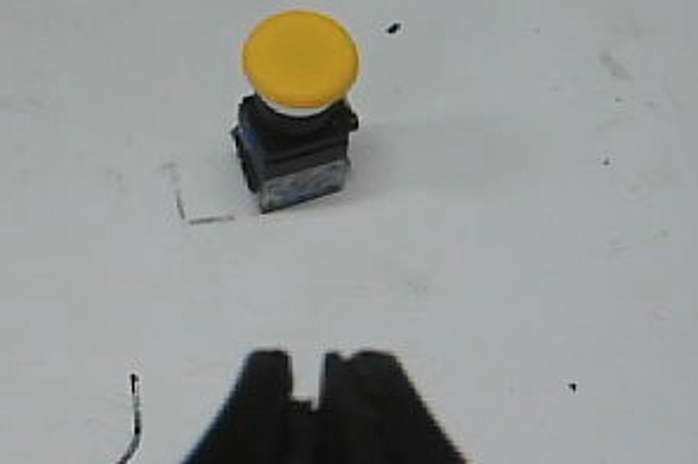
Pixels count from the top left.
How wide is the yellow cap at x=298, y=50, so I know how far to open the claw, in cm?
3.7

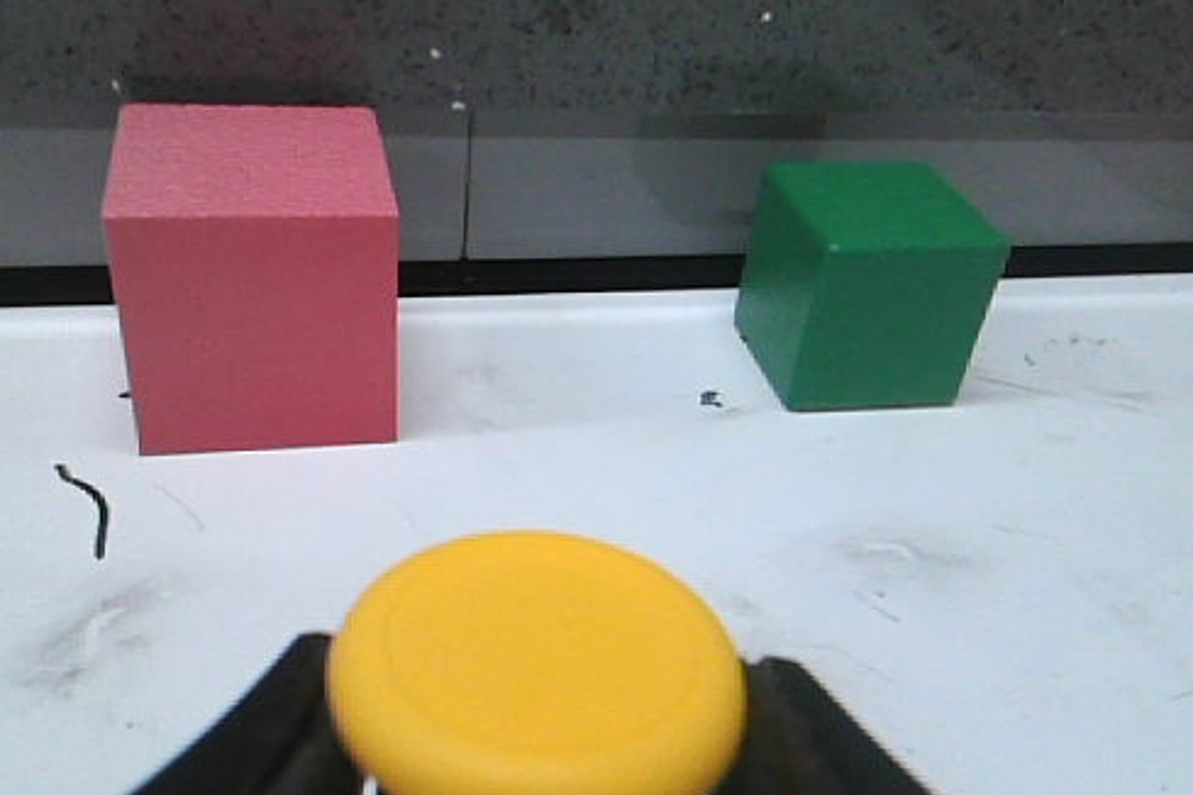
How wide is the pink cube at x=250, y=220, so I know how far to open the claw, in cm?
5.8

